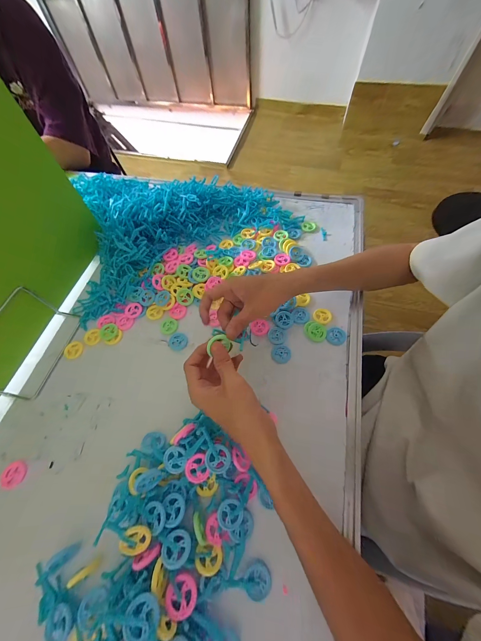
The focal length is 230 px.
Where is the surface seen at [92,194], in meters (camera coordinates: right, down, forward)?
(-0.297, -0.254, 0.468)

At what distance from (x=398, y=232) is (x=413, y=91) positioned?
3.044ft

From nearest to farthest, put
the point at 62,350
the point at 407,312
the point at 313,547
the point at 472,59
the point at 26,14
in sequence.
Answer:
the point at 313,547, the point at 62,350, the point at 26,14, the point at 407,312, the point at 472,59

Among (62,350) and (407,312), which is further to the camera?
(407,312)

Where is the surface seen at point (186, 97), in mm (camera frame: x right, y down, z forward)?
(-397, -1627, 1695)

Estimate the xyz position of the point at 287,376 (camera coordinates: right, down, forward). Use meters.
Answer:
(0.070, 0.084, 0.348)

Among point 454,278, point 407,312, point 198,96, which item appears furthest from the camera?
point 198,96

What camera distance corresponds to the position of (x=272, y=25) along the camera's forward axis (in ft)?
4.101

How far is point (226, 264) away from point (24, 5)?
30.88 inches

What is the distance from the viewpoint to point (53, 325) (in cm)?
40.9

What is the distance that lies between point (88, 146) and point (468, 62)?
180.5 centimetres

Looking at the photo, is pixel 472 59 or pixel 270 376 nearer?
pixel 270 376

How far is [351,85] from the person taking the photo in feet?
6.250

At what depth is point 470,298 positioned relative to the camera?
281mm

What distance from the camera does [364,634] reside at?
0.177 m

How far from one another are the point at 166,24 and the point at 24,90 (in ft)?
4.641

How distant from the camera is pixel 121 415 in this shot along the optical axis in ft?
1.094

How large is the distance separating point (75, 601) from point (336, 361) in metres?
0.408

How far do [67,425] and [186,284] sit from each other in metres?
0.277

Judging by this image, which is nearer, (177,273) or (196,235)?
(177,273)

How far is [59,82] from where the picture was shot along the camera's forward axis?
0.611 m

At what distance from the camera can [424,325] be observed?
0.895m

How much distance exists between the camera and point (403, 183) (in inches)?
51.01
